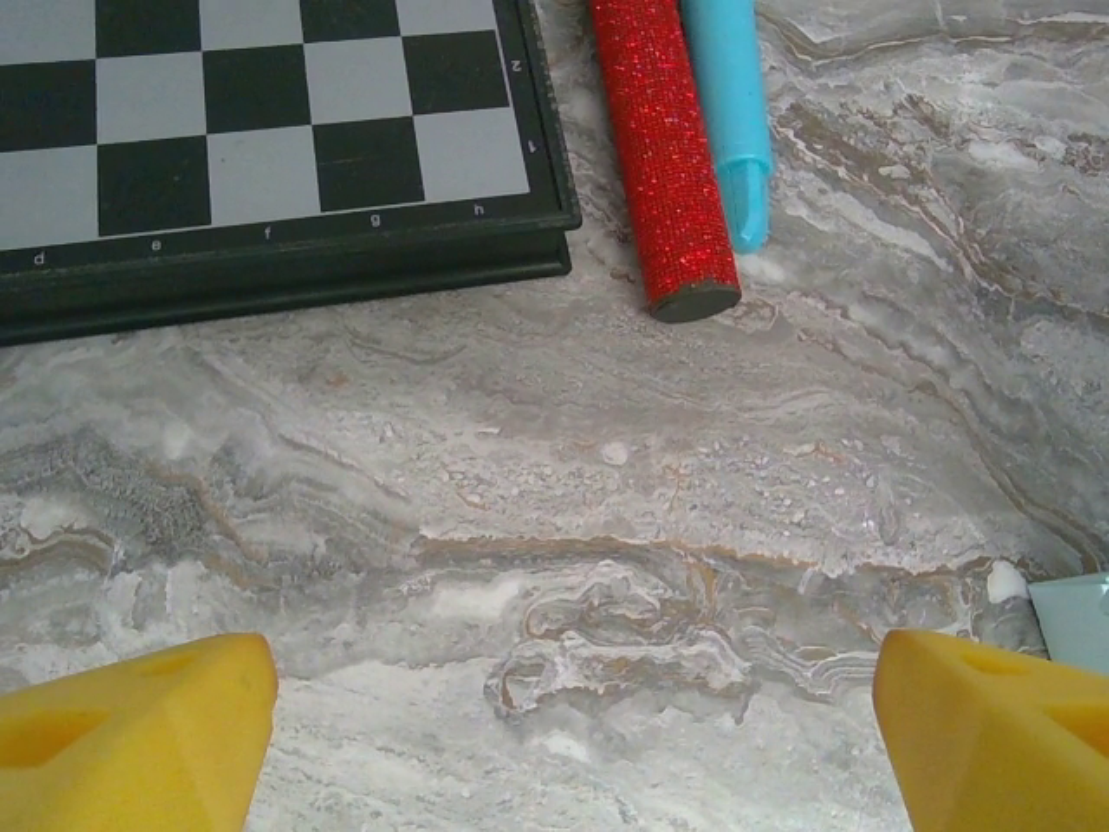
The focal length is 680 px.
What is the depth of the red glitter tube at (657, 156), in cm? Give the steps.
True size ≈ 3.8 cm
Opposite edges: (621, 164), (708, 147)
Apparent size = √((708 - 621)² + (164 - 147)²) = 89 px
Depth = focal length · true size / apparent size = 680 · 3.8 / 89 = 29.0 cm
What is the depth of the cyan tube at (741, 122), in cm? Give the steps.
True size ≈ 2.7 cm
Opposite edges: (707, 127), (766, 120)
Apparent size = √((766 - 707)² + (127 - 120)²) = 59 px
Depth = focal length · true size / apparent size = 680 · 2.7 / 59 = 31.1 cm
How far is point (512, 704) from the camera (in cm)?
25.9
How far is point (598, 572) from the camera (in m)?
0.276
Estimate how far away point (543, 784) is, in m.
0.253
